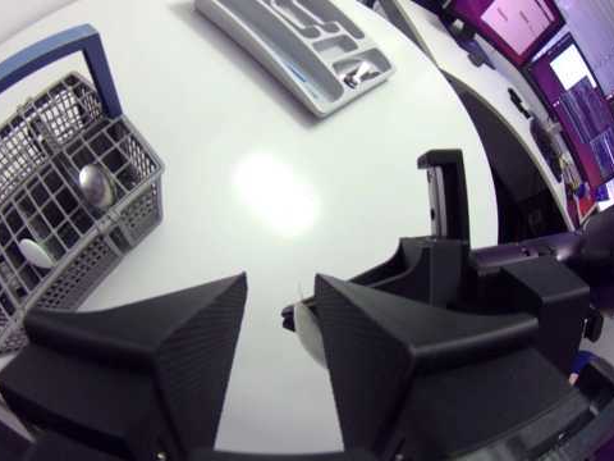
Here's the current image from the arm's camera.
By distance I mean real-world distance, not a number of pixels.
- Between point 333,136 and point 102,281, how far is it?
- roughly 367 millimeters
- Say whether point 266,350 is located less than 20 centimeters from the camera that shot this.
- Nope
